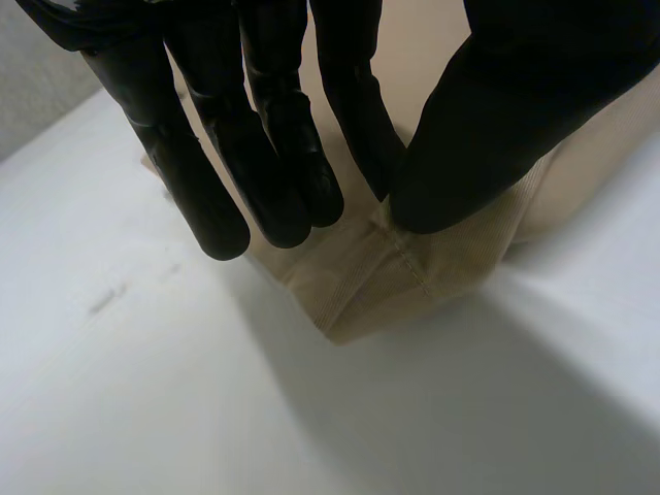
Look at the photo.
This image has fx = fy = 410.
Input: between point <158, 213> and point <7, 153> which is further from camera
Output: point <7, 153>
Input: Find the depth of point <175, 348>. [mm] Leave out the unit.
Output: 202
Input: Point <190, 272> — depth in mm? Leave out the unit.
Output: 223
